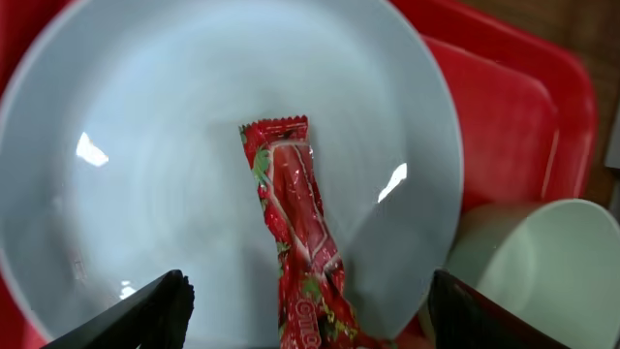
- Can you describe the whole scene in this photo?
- A shiny red packet with green patterning lies over a round white plate, which sits on a red tray. A pale cup-like object is at the lower right, and a bit of brown surface shows in the top right corner. Two dark gripper fingers reach in from the bottom edge.
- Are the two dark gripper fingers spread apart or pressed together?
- Spread apart
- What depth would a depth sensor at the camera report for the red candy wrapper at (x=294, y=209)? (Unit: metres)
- 0.128 metres
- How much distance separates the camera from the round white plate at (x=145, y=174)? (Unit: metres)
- 0.128 metres
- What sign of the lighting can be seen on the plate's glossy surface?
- Bright white reflections
